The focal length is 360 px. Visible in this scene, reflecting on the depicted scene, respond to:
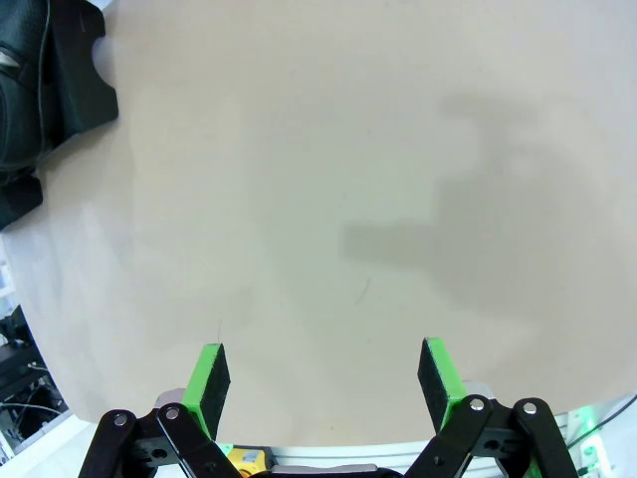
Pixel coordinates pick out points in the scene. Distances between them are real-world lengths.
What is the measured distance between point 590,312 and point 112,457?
1.148 ft

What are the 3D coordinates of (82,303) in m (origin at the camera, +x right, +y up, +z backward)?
(-0.357, -0.085, -0.460)

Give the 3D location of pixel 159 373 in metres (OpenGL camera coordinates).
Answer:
(-0.215, -0.172, -0.436)

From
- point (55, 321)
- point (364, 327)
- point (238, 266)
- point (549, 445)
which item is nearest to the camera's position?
point (549, 445)

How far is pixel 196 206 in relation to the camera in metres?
0.350

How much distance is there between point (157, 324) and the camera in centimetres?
41.1

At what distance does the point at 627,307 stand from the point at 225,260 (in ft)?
1.304

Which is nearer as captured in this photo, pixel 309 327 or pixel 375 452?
pixel 309 327

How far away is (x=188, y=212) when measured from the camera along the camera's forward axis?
13.98 inches

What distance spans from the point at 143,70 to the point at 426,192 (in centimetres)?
32.0

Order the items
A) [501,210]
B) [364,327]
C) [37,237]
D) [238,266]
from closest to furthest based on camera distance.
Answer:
1. [501,210]
2. [364,327]
3. [238,266]
4. [37,237]

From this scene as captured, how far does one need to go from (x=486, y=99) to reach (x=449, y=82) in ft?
0.105

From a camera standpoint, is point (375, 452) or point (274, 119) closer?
point (274, 119)

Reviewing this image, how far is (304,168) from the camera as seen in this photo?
12.09 inches

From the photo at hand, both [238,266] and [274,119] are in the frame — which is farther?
[238,266]

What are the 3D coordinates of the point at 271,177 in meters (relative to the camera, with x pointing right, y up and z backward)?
(-0.043, 0.062, -0.319)

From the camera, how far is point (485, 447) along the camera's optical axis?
0.084 m

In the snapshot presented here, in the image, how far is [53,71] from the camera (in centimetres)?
27.0

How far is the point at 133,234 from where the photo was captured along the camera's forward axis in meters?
0.388

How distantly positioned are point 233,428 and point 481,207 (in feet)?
1.276

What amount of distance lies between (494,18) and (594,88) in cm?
10.1

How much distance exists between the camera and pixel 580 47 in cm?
20.7

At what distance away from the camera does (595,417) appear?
38.0 centimetres
